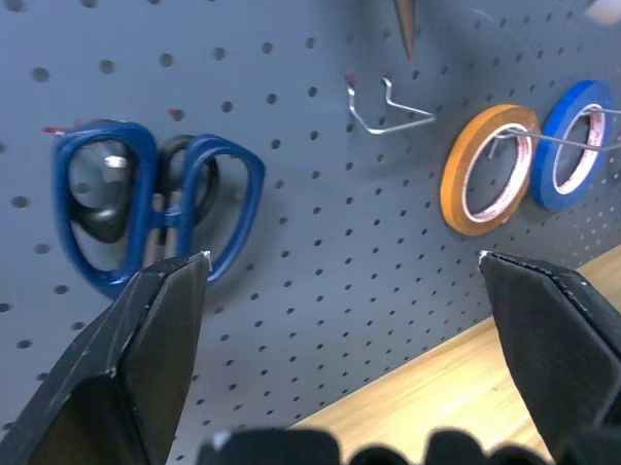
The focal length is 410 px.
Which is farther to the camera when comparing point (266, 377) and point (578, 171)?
point (578, 171)

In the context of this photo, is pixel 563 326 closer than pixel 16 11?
Yes

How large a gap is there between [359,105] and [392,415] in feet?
0.893

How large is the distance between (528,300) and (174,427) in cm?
7.7

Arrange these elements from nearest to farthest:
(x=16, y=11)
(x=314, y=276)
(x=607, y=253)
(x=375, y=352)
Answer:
(x=16, y=11) → (x=314, y=276) → (x=375, y=352) → (x=607, y=253)

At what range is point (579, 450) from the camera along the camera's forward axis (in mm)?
52

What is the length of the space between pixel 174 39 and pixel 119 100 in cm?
3.6

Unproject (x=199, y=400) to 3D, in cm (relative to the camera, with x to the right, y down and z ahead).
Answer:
(-7.7, 11.6, 27.9)

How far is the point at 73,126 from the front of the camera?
0.562 feet

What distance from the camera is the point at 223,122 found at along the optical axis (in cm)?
20.4

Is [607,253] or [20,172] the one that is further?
[607,253]

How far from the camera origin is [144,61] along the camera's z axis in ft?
0.578

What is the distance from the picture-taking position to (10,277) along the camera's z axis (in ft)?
0.600

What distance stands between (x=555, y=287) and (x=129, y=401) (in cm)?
7.9

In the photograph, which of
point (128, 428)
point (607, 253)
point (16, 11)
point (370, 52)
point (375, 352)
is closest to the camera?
point (128, 428)

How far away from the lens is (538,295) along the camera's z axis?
0.269 feet

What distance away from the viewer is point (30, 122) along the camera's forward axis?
0.164 metres

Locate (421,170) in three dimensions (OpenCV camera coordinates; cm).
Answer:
(8.0, -4.5, 29.1)

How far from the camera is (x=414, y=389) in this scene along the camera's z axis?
1.256 feet

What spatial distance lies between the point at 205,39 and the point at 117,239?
3.96 inches

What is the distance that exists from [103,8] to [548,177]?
356 mm

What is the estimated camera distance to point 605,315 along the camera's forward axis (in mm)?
69

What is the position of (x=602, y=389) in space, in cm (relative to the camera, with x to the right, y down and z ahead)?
(4.7, 2.6, 6.5)
